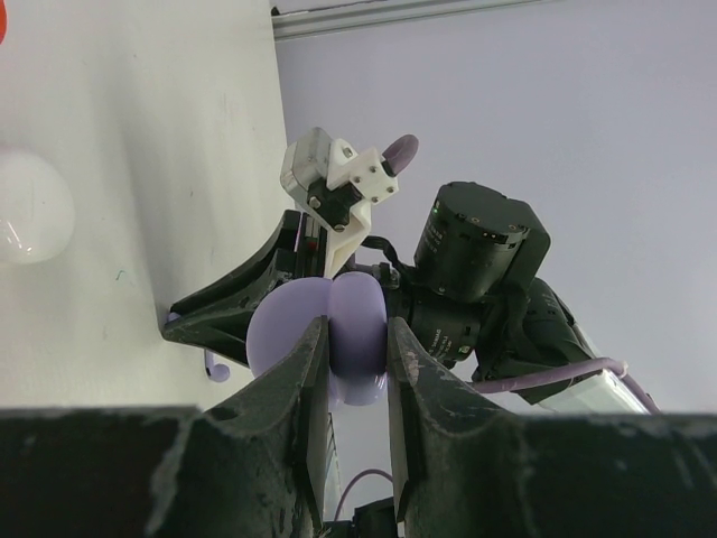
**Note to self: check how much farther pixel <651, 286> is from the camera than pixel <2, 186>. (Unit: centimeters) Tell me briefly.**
It's 63cm deeper.

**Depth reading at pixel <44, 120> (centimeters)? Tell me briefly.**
It's about 21cm away.

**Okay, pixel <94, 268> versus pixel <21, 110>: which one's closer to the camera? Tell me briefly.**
Pixel <21, 110>.

